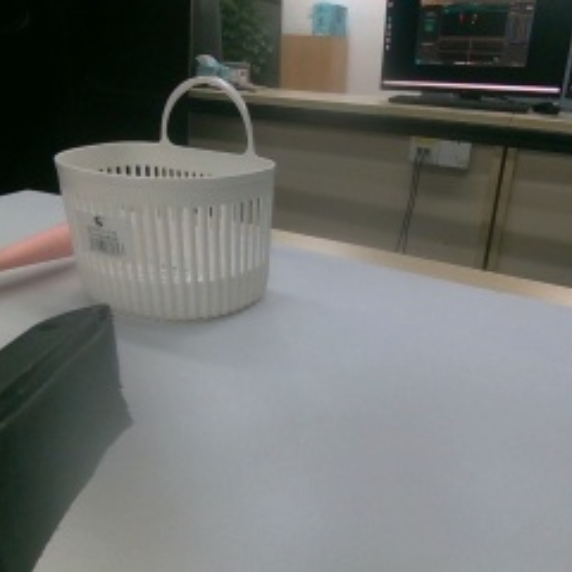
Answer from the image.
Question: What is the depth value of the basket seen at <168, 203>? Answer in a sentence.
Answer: The basket seen at <168, 203> is at a depth of 31.4 centimetres.

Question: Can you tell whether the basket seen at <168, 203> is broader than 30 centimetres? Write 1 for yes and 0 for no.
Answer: 0

